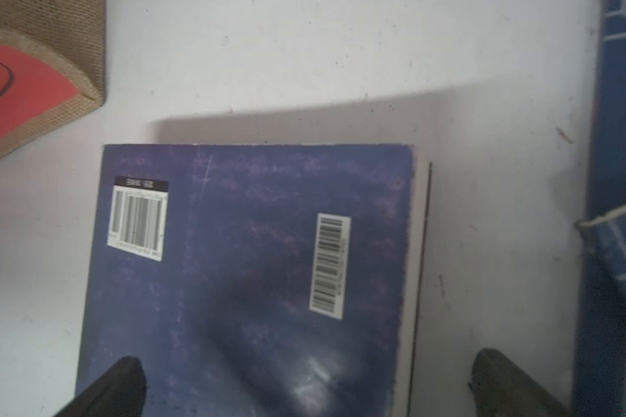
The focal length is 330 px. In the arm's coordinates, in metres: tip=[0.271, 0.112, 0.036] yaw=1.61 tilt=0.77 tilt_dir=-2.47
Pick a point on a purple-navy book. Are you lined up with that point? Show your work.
Purple-navy book: pixel (252, 287)
Going straight down, the gripper lands at: (284, 372)
Gap right in the picture ≈ -0.008 m
Gap up in the picture ≈ 0.022 m
Picture right, in the arm's axes = (cos(yaw), sin(yaw)) = (cos(1.61), sin(1.61)) = (-0.039, 0.999)
Picture up, in the arm's axes = (-sin(yaw), cos(yaw)) = (-0.999, -0.039)
Move = gap right × picture right + gap up × picture up = -0.008 × (-0.039, 0.999) + 0.022 × (-0.999, -0.039) = (-0.022, -0.009) m
Target = tip + move = (0.271, 0.112) + (-0.022, -0.009) = (0.249, 0.103) m
Distance to move = √((-0.022)² + (-0.009)²) = 0.024 m
Lined up (within 0.02 m)? 0.024 ≥ 0.02, so no
